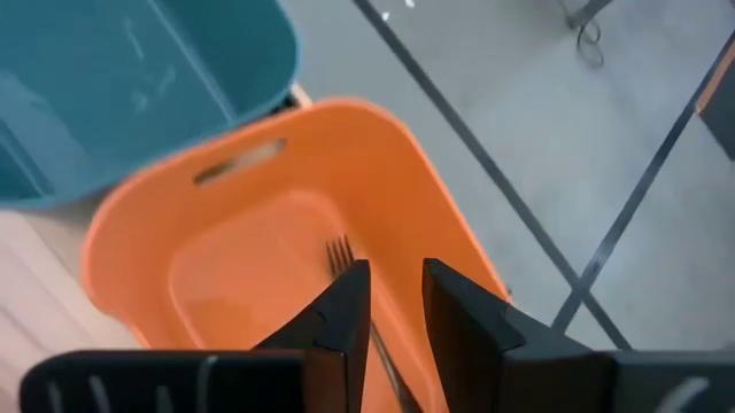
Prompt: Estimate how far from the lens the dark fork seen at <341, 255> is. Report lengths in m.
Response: approximately 0.315 metres

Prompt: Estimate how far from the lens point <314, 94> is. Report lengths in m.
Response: approximately 1.324 metres

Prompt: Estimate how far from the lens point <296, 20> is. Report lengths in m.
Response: approximately 1.373 metres

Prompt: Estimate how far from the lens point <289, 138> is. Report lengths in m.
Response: approximately 0.227 metres

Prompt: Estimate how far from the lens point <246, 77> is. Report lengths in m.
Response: approximately 0.277 metres

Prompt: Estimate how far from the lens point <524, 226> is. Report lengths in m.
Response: approximately 1.591 metres

